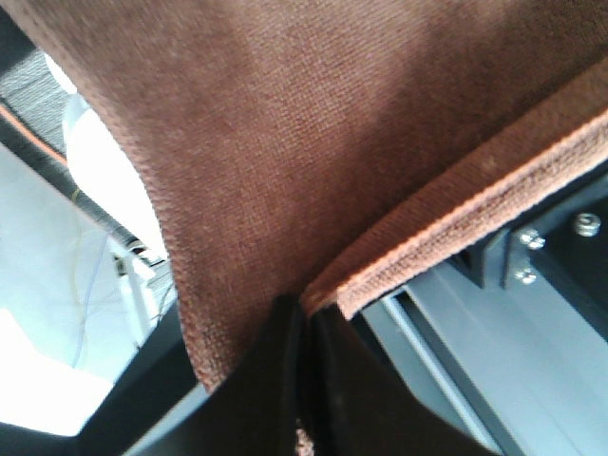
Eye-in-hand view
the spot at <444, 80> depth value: 14.7 cm
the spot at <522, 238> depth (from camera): 21.1 cm
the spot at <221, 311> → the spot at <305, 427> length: 3.8 cm
